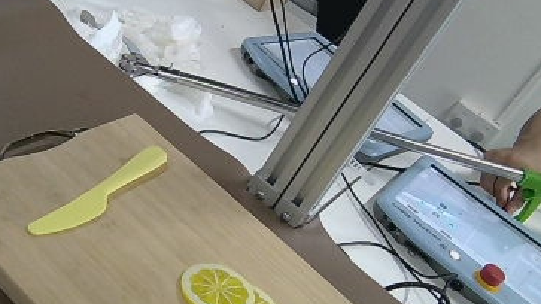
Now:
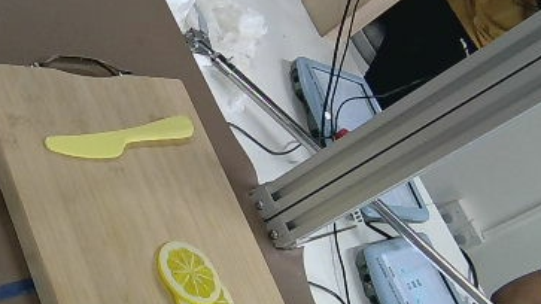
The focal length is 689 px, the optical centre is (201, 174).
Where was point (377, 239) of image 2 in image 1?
[388, 178]
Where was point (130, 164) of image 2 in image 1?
[119, 214]
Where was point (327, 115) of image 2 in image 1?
[293, 81]
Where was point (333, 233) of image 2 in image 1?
[346, 187]
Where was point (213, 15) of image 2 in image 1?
[144, 37]
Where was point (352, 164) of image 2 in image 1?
[326, 119]
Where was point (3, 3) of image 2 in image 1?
out of view
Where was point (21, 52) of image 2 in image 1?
out of view
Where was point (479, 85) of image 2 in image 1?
out of view
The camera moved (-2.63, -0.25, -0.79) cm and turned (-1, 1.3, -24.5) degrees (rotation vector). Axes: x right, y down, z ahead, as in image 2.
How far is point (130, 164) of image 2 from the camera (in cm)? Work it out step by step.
In image 1: (119, 214)
Lens distortion: small
Without the rotation = (119, 214) rotated by (1, -1.3, 24.5) degrees = (97, 161)
Disparity in x = 97 - 130 = -33 px
Pixels from centre = 97 - 201 = -104 px
Depth = (focal length × move right - pixels from centre × move ahead) / disparity = (689 × (-2.63) - (-104) × (-0.79)) / (-33) = (-1812.07 - 82.16) / (-33) = -1894.23 / (-33) = 57.4 cm
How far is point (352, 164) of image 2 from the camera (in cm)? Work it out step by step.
In image 1: (326, 119)
Lens distortion: small
Without the rotation = (326, 119) rotated by (1, -1.3, 24.5) degrees = (324, 161)
Disparity in x = 324 - 352 = -28 px
Pixels from centre = 324 - 201 = 123 px
Depth = (focal length × move right - pixels from centre × move ahead) / disparity = (689 × (-2.63) - 123 × (-0.79)) / (-28) = (-1812.07 - (-97.17)) / (-28) = -1714.9 / (-28) = 61.2 cm
